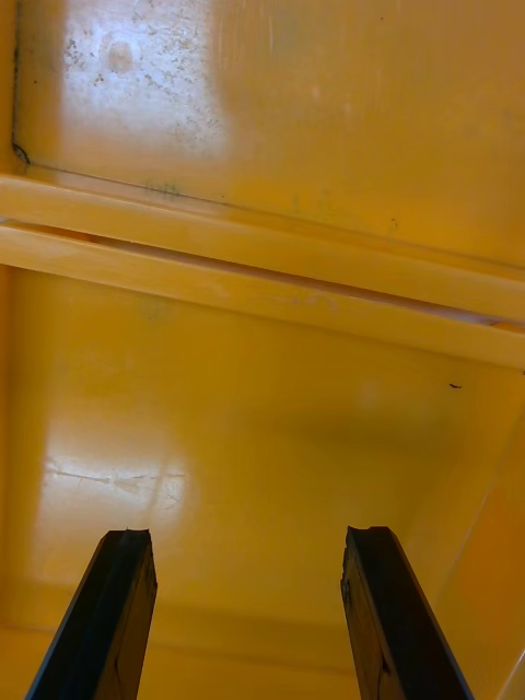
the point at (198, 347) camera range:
23.7 cm
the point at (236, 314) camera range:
23.3 cm
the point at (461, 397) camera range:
24.9 cm
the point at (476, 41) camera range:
19.4 cm
